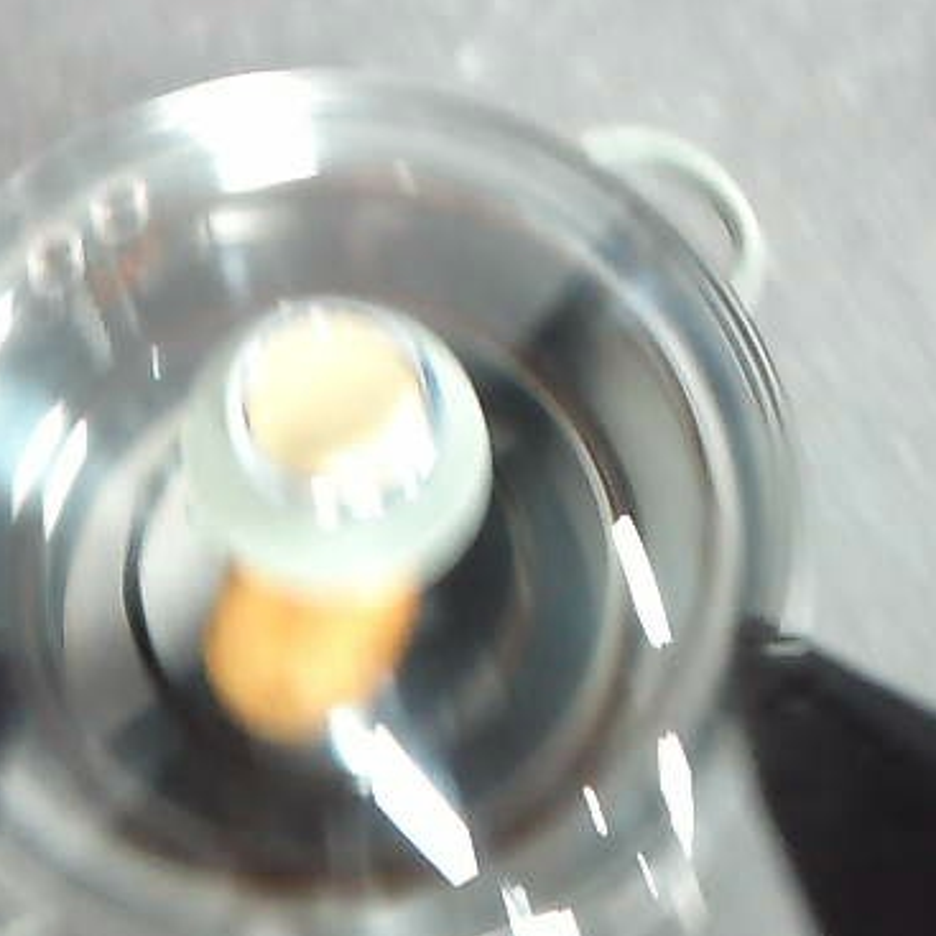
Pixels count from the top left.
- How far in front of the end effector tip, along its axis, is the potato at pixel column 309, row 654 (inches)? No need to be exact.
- The potato at pixel column 309, row 654: 6 inches.
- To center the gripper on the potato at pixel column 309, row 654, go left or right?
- Going by the photo, left.
